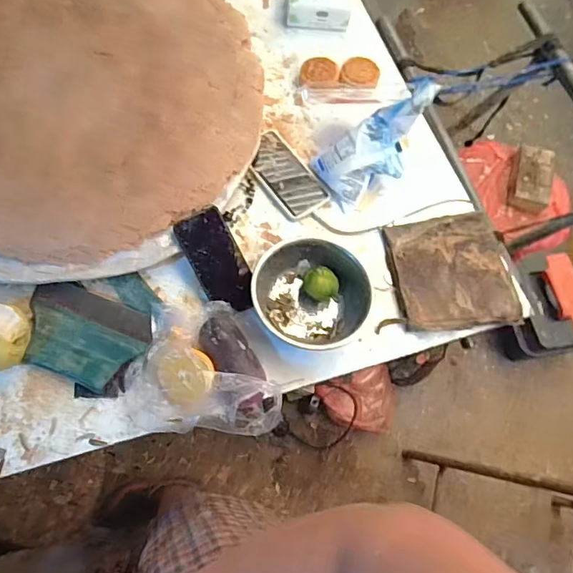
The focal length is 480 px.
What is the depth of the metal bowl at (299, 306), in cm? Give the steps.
Edge pixels: (250, 294), (372, 294)
Real span ~ 17.4 cm
Span in the image = 372 - 250 = 122 px
Depth = focal length * real span / span in the image = 480 * 17.4 / 122 = 68.5 cm
